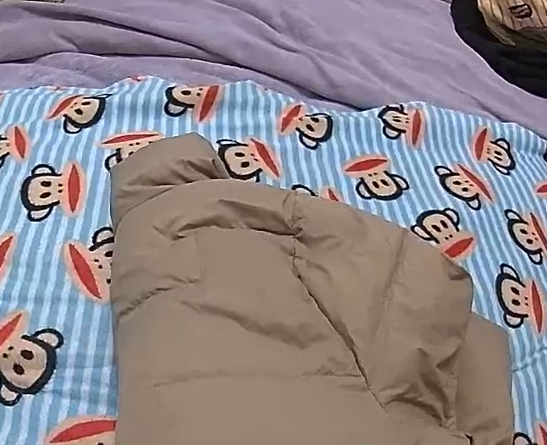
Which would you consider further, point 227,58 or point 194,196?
point 227,58

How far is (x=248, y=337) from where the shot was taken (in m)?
0.315

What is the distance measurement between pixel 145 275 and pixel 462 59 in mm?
785

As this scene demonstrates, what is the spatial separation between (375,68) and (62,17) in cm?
49.5

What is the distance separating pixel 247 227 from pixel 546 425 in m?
0.361

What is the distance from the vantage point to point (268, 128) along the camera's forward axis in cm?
64.9

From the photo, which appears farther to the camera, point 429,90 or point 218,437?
point 429,90

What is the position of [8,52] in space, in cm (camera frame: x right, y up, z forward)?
(-38.1, 27.3, 69.2)

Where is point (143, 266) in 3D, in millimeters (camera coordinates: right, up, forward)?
(-93, -32, 365)

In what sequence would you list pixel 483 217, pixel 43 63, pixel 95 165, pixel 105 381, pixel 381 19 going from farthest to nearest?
pixel 381 19
pixel 43 63
pixel 483 217
pixel 95 165
pixel 105 381

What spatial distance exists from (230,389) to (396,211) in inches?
14.63

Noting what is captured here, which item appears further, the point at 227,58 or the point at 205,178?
the point at 227,58

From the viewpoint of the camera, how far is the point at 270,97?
684 millimetres

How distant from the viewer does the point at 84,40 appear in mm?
720

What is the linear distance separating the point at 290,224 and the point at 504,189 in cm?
41.8

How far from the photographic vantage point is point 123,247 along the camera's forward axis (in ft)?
1.289

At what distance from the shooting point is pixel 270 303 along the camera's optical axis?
0.330 meters

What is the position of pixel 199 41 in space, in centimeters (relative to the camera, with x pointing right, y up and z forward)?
(-9.6, 27.3, 74.8)

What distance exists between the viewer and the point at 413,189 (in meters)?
0.639

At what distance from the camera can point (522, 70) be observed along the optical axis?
90.4 cm

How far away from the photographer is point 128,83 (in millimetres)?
660

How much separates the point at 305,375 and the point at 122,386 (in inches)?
4.67

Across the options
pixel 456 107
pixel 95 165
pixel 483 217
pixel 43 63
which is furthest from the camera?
pixel 456 107
